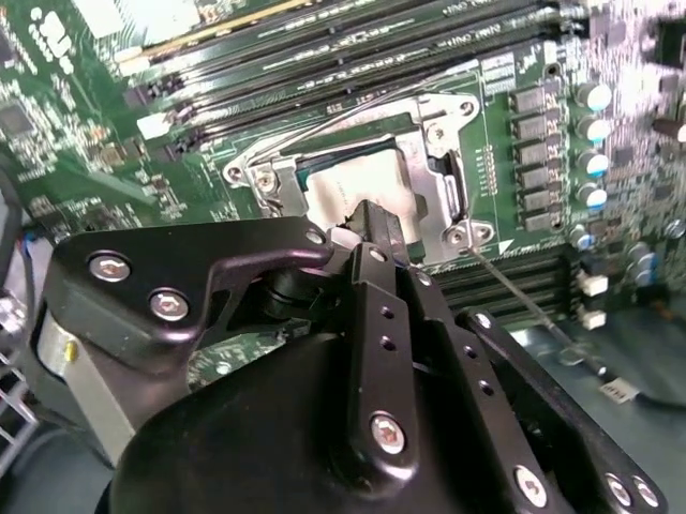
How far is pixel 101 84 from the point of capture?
157 mm

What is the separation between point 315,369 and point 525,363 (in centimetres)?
6.3

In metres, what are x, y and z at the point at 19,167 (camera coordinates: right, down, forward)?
(-0.134, -0.036, 0.174)

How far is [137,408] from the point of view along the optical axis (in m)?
0.067

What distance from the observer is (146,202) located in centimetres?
18.3

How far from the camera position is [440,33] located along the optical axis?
0.146 metres

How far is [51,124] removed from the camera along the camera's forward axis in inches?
6.51

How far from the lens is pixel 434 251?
0.582ft

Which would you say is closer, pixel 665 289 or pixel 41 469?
pixel 665 289

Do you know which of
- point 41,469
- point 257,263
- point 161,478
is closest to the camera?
point 161,478

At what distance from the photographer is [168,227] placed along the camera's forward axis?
0.293 feet

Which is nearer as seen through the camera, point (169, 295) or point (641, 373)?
point (169, 295)

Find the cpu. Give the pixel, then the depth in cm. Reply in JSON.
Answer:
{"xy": [343, 187], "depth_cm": 16.9}

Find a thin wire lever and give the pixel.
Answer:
(515, 295)

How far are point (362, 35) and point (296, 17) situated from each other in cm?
2.3

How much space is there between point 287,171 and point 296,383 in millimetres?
108

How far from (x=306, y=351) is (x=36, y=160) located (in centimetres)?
15.9

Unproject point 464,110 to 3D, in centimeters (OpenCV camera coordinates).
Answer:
(4.7, -5.4, 16.1)

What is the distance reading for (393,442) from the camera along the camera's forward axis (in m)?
0.064
